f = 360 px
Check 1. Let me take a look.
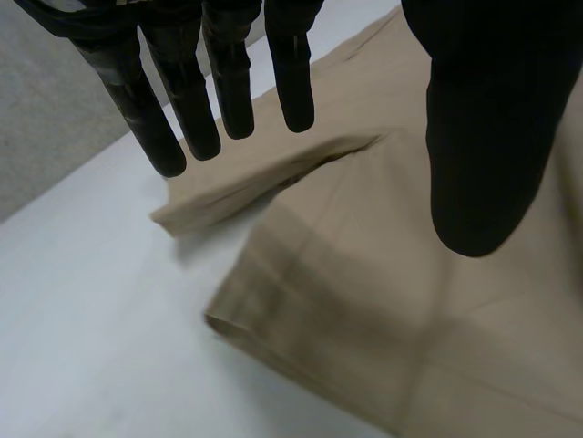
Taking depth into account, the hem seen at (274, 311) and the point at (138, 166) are 42 centimetres apart.
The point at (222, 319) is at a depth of 24 centimetres.
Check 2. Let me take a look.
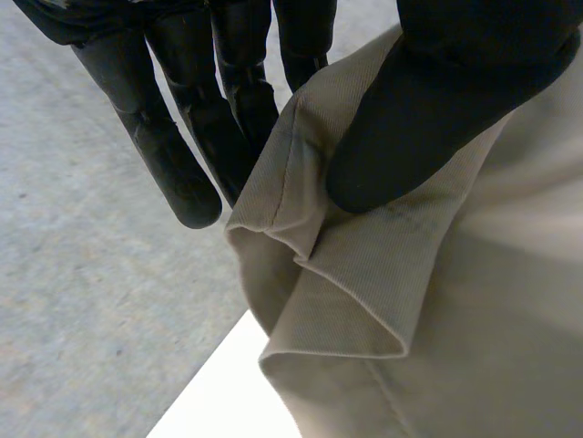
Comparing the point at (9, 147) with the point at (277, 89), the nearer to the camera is the point at (9, 147).
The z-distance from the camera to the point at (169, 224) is 50 centimetres.
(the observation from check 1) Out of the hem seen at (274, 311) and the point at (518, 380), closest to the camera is the point at (518, 380).
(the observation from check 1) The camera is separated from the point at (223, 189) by 32 centimetres.
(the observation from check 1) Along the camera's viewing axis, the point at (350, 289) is 22 centimetres out.
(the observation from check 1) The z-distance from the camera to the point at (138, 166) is 55 centimetres.
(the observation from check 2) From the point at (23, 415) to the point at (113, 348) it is 11 centimetres.
